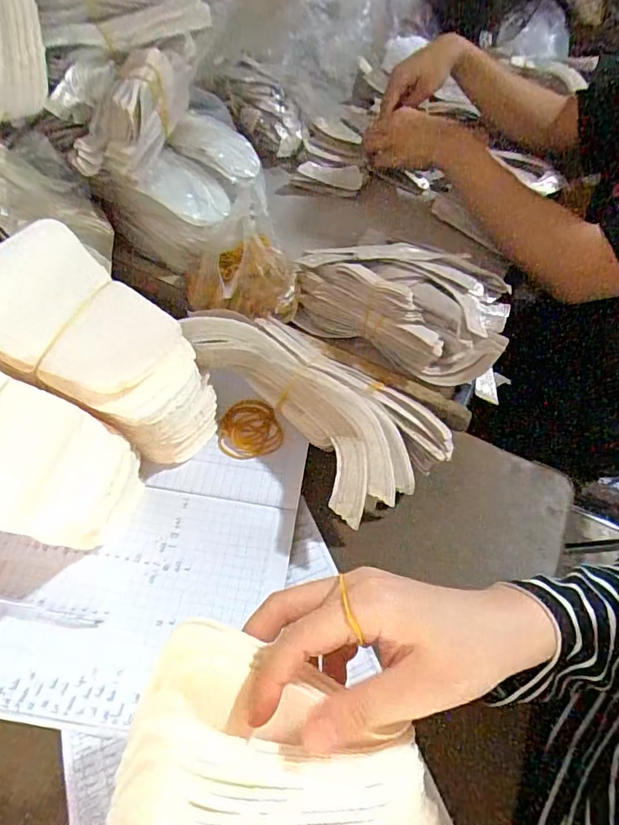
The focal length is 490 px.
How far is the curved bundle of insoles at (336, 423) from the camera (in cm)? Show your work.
Edge pixels: (216, 311), (392, 507)
Actual span ≈ 23.6 cm
Span in pixels = sqrt((392 - 216)^2 + (507 - 311)^2) = 263 px
Distance = focal length * actual span / span in pixels = 490 * 23.6 / 263 = 44.0 cm
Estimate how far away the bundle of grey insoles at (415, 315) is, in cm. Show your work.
Edge pixels: (298, 261), (505, 348)
Actual span ≈ 25.3 cm
Span in pixels = sqrt((505 - 298)^2 + (348 - 261)^2) = 225 px
Distance = focal length * actual span / span in pixels = 490 * 25.3 / 225 = 55.1 cm
